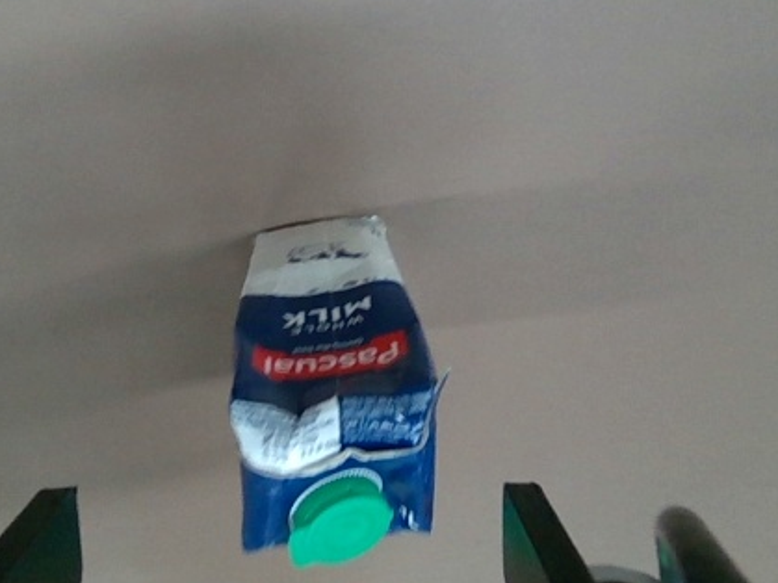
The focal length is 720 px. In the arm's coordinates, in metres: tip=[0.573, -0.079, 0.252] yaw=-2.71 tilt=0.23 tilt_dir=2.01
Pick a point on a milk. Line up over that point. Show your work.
Milk: at (340, 370)
Spot straight below the gripper: (312, 188)
Error right in the image ≈ 0.013 m
Error up in the image ≈ -0.016 m
Image right, in the arm's axes = (cos(yaw), sin(yaw)) = (cos(-2.71), sin(-2.71)) = (-0.908, -0.418)
Image up, in the arm's axes = (-sin(yaw), cos(yaw)) = (0.418, -0.908)
Move = error right * image right + error up * image up = 0.013 * (-0.908, -0.418) + (-0.016) * (0.418, -0.908) = (-0.018, 0.009) m
Goal = tip + move = (0.573, -0.079) + (-0.018, 0.009) = (0.555, -0.070) m
Distance to move = sqrt((-0.018)^2 + 0.009^2) = 0.02012 m
Lined up already (within 0.02 m)? 0.02012 >= 0.02, so no
